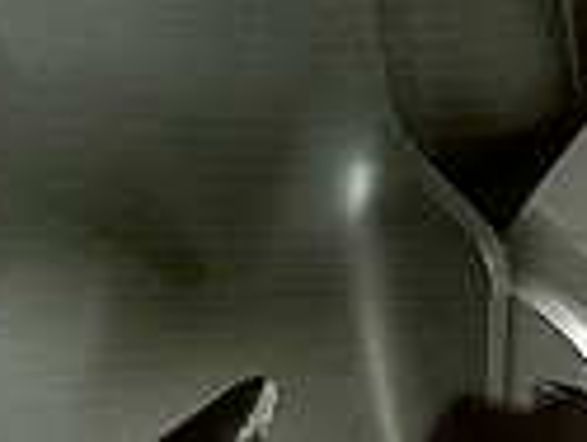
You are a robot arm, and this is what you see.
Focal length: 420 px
(1) Is point (171, 350) nearer to the camera than point (77, 119), or the other way round? Answer in a sentence.
Solution: Point (77, 119) is closer to the camera.
(2) I'd like the distance from the camera to point (176, 383). Tell me briefly.
Solution: 142 mm.
(3) How far from point (232, 68) is point (176, 383)? Tell me briefly.
Solution: 105 mm or so.
(4) how far away is point (349, 228) from the camera in this shot
Tell me briefly.
Solution: Roughly 163 mm.
(5) How far away from the viewer does point (39, 185) sit? Tell me briefly.
Solution: Close to 117 mm.
(6) camera to point (345, 317) distance pls
Answer in a sentence.
Solution: The depth is 168 mm.
(7) I'd like to know the distance between point (39, 185) and point (345, 317). Answer in a sentence.
Solution: I'd say 113 mm.
